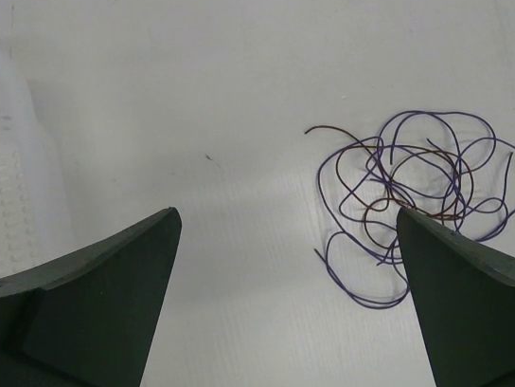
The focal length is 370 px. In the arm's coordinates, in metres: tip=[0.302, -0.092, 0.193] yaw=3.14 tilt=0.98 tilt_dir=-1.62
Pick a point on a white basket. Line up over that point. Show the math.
White basket: pixel (28, 231)
Going straight down, the gripper lands at: (264, 218)
Error right in the image ≈ -0.201 m
Error up in the image ≈ -0.010 m
Image right, in the arm's axes = (cos(yaw), sin(yaw)) = (cos(3.14), sin(3.14)) = (-1.000, 0.002)
Image up, in the arm's axes = (-sin(yaw), cos(yaw)) = (-0.002, -1.000)
Move = error right × image right + error up × image up = -0.201 × (-1.000, 0.002) + (-0.010) × (-0.002, -1.000) = (0.201, 0.010) m
Goal = tip + move = (0.302, -0.092) + (0.201, 0.010) = (0.503, -0.082) m
Length of the move = √(0.201² + 0.010²) = 0.201 m
Lined up already (within 0.02 m)? 0.201 ≥ 0.02, so no
